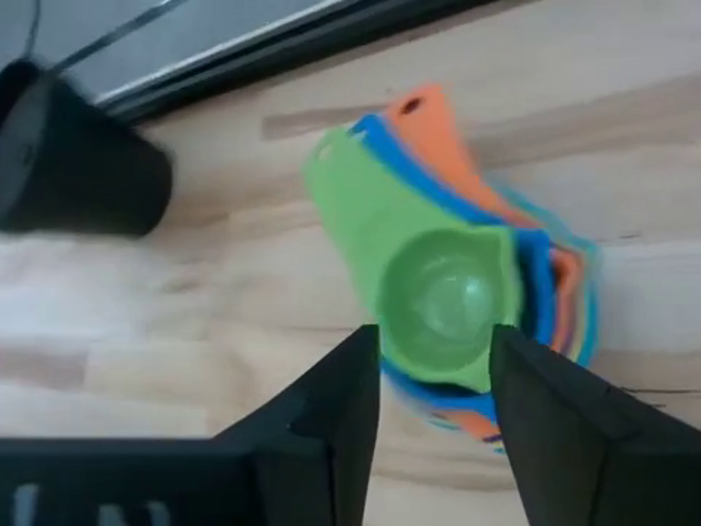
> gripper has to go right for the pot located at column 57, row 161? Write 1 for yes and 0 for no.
0
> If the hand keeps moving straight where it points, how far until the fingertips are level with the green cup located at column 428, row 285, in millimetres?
Around 65 mm
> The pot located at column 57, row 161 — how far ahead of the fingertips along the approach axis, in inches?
Around 8 in
